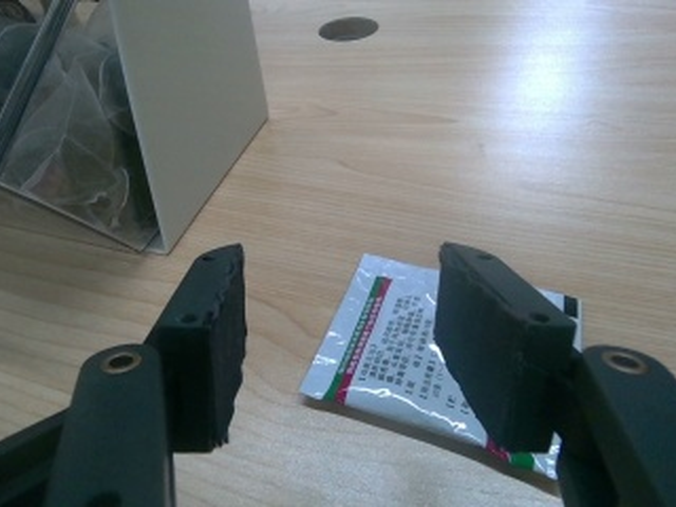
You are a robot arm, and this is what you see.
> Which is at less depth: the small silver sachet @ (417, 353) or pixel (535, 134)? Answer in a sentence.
Looking at the small silver sachet @ (417, 353) and pixel (535, 134), the camera sits closer to the small silver sachet @ (417, 353).
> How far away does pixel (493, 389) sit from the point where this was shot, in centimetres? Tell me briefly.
Measured from the camera, pixel (493, 389) is 8.0 cm away.
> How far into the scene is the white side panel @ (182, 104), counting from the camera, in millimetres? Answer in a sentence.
In camera coordinates, the white side panel @ (182, 104) has a depth of 203 mm.
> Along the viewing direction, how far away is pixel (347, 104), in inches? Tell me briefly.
The distance from the camera to pixel (347, 104) is 11.7 in.
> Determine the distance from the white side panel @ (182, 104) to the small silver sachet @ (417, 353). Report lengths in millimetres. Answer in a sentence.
The small silver sachet @ (417, 353) lies at a distance from the white side panel @ (182, 104) of about 148 mm.
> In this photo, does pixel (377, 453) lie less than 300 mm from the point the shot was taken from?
yep
